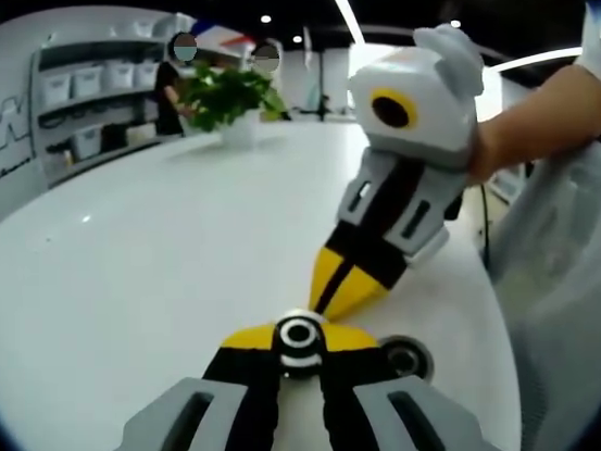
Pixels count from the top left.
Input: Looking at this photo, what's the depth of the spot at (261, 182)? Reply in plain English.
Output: It's about 0.40 m away.
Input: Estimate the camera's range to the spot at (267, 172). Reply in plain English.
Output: I'd say 0.46 m.
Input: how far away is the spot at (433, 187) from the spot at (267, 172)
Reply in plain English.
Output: About 0.38 m.
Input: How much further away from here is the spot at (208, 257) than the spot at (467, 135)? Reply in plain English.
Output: Close to 0.12 m.
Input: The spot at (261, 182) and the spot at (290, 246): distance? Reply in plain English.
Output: Looks like 0.21 m.
